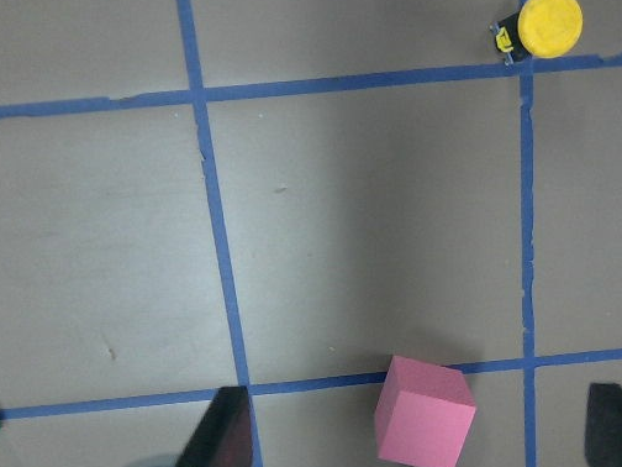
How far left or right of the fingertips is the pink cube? 1.9 centimetres right, roughly.
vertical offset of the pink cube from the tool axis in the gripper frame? 12.9 centimetres down in the wrist view.
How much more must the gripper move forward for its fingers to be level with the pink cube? Looks like 24.5 centimetres.
